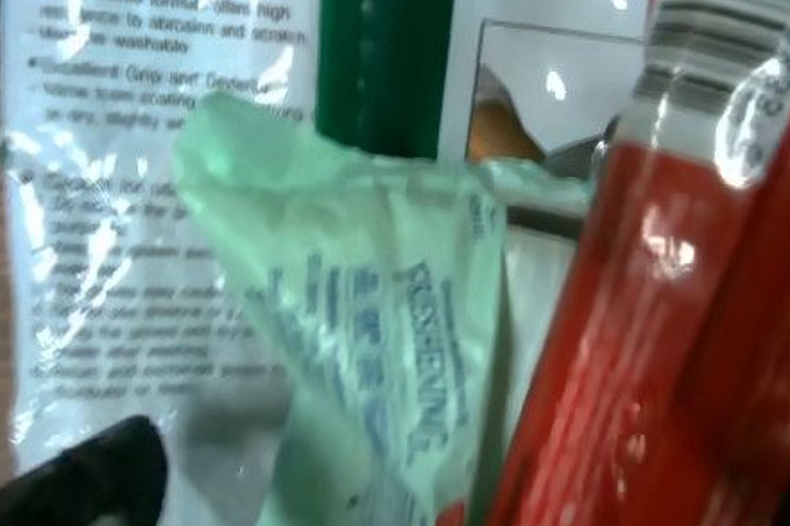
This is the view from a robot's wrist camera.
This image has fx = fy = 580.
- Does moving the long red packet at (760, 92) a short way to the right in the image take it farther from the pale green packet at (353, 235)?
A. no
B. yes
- B
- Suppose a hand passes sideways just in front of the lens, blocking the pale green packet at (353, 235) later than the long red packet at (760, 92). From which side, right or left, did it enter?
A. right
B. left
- A
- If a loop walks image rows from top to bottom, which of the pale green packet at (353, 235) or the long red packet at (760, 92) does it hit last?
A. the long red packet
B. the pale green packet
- B
